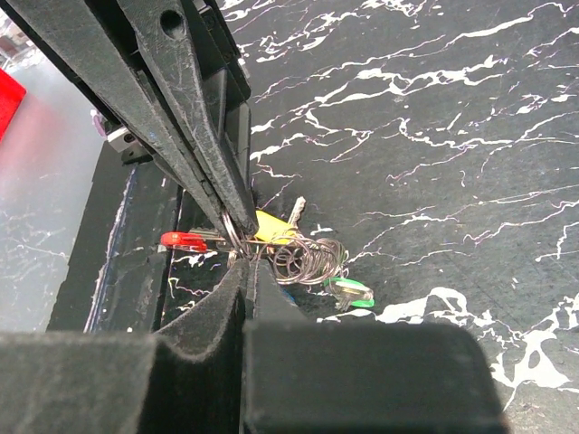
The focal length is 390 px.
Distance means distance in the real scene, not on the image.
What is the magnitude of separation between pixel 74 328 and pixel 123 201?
13.1cm

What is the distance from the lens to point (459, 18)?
349 mm

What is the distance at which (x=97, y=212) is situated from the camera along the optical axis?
1.316 feet

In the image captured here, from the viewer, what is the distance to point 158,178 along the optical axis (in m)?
0.40

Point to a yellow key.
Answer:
[274, 225]

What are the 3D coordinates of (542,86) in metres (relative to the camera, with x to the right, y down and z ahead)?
(0.177, -0.092, 0.283)

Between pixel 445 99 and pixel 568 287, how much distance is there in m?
0.16

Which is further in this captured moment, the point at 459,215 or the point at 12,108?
the point at 12,108

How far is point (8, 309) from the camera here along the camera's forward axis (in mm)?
376

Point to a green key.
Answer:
(349, 290)

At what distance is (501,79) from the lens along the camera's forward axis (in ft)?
0.98

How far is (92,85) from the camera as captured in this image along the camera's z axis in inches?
5.36

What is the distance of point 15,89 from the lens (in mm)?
636

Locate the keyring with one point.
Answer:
(306,256)

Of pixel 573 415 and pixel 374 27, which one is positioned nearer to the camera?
pixel 573 415

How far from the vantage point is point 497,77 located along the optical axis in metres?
0.30

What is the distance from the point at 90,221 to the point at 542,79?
1.363 feet

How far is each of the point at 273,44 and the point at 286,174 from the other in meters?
0.19

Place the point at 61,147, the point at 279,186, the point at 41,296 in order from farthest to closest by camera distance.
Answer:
the point at 61,147
the point at 41,296
the point at 279,186

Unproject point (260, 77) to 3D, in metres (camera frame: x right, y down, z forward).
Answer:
(-0.031, -0.148, 0.414)
